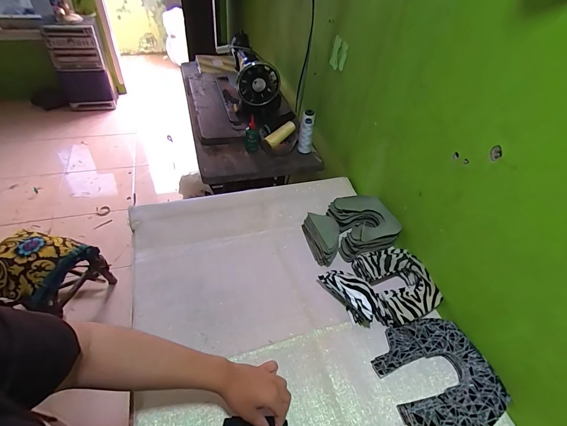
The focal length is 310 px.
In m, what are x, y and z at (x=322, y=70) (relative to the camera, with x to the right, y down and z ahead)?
(0.133, -0.489, 1.067)

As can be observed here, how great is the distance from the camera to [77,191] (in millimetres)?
2008

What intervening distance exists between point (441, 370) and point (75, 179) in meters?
2.25

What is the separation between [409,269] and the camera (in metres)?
0.69

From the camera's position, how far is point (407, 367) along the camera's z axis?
572mm

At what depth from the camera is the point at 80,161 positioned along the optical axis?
7.113 feet

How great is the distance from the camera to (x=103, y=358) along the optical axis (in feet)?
1.18

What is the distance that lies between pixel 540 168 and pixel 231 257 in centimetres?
59.0

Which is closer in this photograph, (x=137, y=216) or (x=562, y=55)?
(x=562, y=55)

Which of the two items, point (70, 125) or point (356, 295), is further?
point (70, 125)

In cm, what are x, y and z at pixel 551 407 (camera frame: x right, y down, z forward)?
(40.0, 29.1, 46.5)

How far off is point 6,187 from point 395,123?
2242 mm

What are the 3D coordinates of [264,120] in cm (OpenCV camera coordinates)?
(-6.8, -32.5, 109.5)

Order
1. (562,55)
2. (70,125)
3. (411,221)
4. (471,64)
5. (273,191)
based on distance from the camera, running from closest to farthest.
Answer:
(562,55)
(471,64)
(411,221)
(273,191)
(70,125)

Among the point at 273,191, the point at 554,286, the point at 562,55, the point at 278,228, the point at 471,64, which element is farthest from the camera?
the point at 273,191

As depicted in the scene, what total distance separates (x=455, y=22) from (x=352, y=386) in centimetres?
65.7

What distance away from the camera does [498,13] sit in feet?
1.50

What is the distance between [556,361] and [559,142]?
12.45 inches

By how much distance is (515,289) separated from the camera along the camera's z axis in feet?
1.65

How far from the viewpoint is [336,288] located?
64.2 centimetres

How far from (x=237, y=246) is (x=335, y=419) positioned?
1.335 ft

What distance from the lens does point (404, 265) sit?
0.69m

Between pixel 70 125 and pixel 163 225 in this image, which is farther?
pixel 70 125
